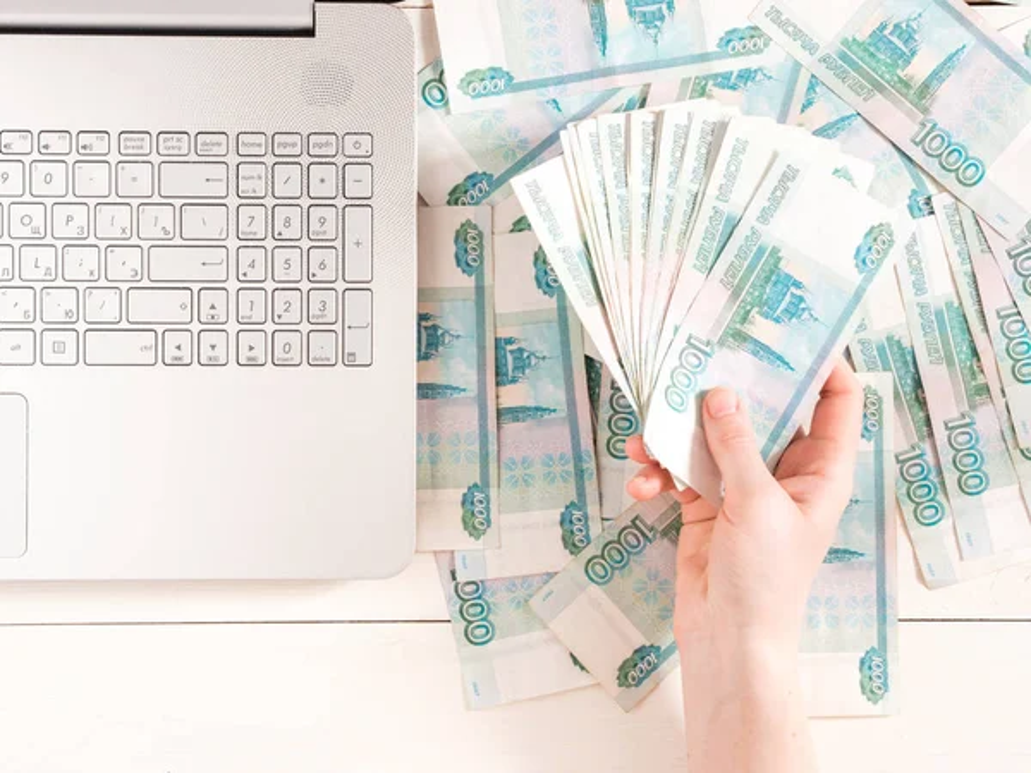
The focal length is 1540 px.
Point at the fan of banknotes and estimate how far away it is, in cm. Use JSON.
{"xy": [710, 261], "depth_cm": 71.9}
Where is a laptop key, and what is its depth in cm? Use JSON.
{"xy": [188, 263], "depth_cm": 69.3}
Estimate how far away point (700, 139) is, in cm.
71.5
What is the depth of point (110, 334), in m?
0.695
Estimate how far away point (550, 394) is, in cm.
75.6
